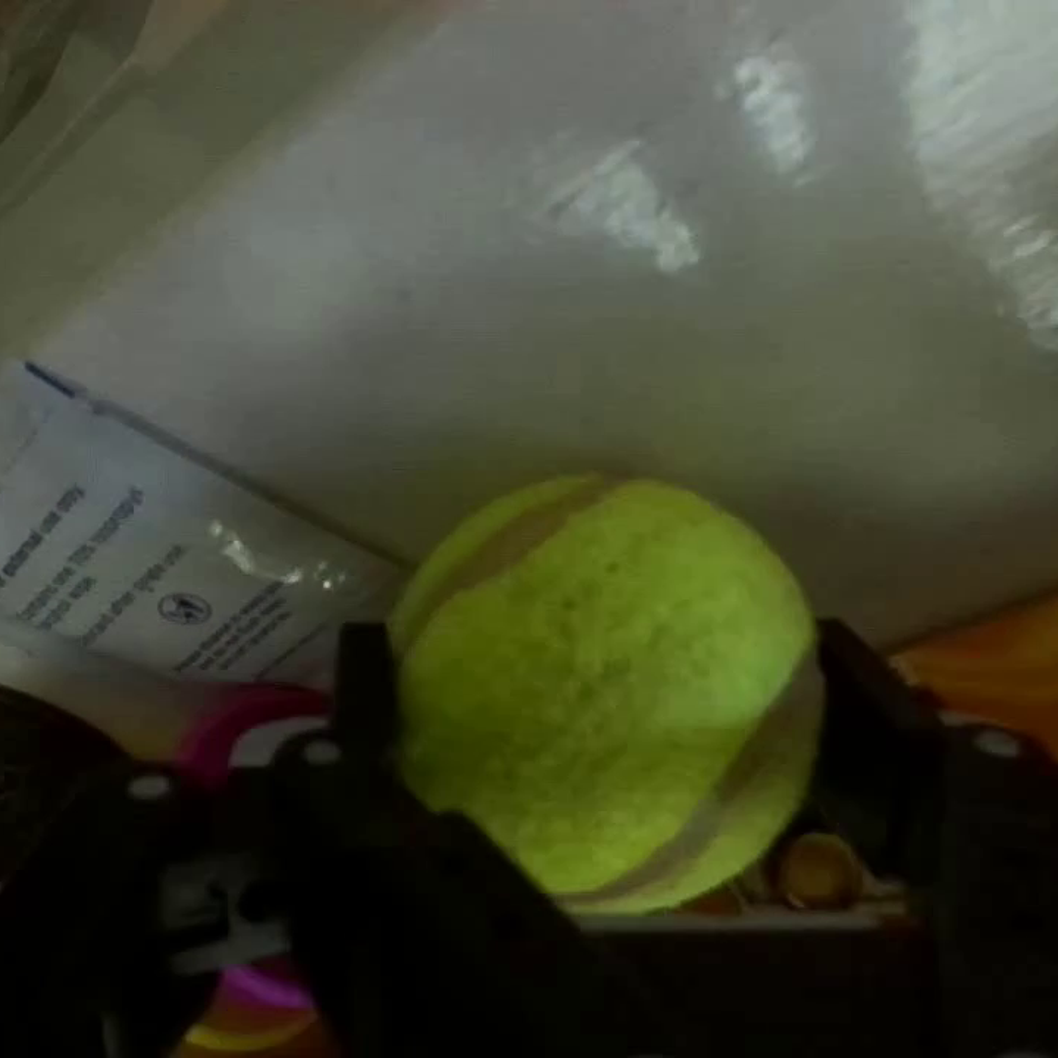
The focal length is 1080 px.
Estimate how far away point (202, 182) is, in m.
0.134
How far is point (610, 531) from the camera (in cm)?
14.1
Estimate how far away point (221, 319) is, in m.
0.147
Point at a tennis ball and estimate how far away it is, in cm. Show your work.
Pixel: (604, 634)
Edges: (435, 552), (790, 816)
Span in pixels = √((790 - 435)² + (816 - 552)²) = 442 px
Actual span ≈ 5.9 cm
Depth = focal length × actual span / span in pixels = 1080 × 5.9 / 442 = 14.4 cm
